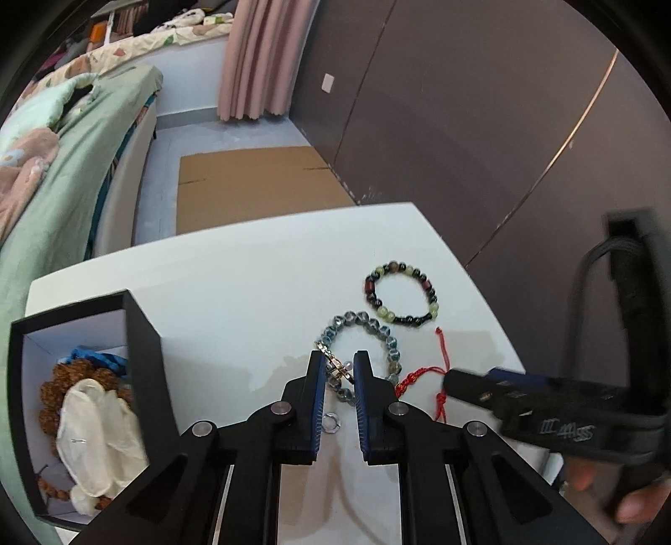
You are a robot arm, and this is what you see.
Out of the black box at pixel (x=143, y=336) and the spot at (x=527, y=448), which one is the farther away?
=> the spot at (x=527, y=448)
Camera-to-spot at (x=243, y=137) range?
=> 1109 mm
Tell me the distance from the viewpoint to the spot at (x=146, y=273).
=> 159 mm
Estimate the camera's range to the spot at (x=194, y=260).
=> 177 mm
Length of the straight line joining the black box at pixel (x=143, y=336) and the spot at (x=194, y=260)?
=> 87 mm
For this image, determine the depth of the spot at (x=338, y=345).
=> 175 mm
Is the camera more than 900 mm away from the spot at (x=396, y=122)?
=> no
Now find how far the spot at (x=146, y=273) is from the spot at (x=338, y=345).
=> 156 mm
